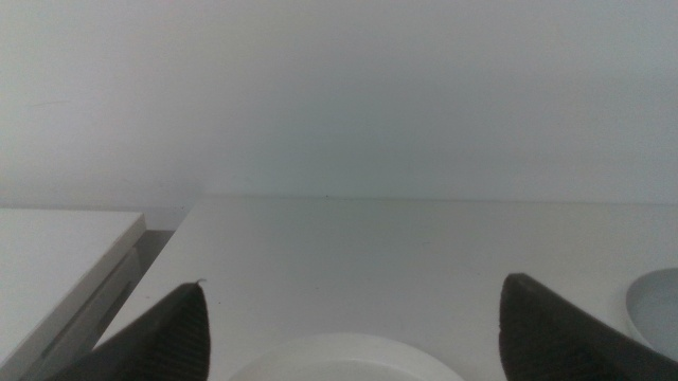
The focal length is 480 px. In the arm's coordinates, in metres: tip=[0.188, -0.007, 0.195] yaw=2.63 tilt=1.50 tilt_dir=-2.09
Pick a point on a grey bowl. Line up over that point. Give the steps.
Grey bowl: at (656, 307)
Where the gripper would land: below the picture
Gap right in the picture ≈ 0.293 m
Gap up in the picture ≈ 0.254 m
Picture right, in the arm's axes = (cos(yaw), sin(yaw)) = (cos(2.63), sin(2.63)) = (-0.872, 0.490)
Picture up, in the arm's axes = (-sin(yaw), cos(yaw)) = (-0.490, -0.872)
Move = gap right × picture right + gap up × picture up = 0.293 × (-0.872, 0.490) + 0.254 × (-0.490, -0.872) = (-0.380, -0.078) m
Target = tip + move = (0.188, -0.007) + (-0.380, -0.078) = (-0.192, -0.085) m
Length of the move = √((-0.380)² + (-0.078)²) = 0.388 m
Already lined up (within 0.02 m)? 0.388 ≥ 0.02, so no
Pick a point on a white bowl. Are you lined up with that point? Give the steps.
White bowl: at (339, 359)
Where the gripper would land: below the picture
Gap right in the picture ≈ 0.006 m
Gap up in the picture ≈ 0.186 m
Picture right, in the arm's axes = (cos(yaw), sin(yaw)) = (cos(2.63), sin(2.63)) = (-0.872, 0.490)
Picture up, in the arm's axes = (-sin(yaw), cos(yaw)) = (-0.490, -0.872)
Move = gap right × picture right + gap up × picture up = 0.006 × (-0.872, 0.490) + 0.186 × (-0.490, -0.872) = (-0.096, -0.159) m
Target = tip + move = (0.188, -0.007) + (-0.096, -0.159) = (0.092, -0.166) m
Length of the move = √((-0.096)² + (-0.159)²) = 0.186 m
Lined up (within 0.02 m)? 0.186 ≥ 0.02, so no
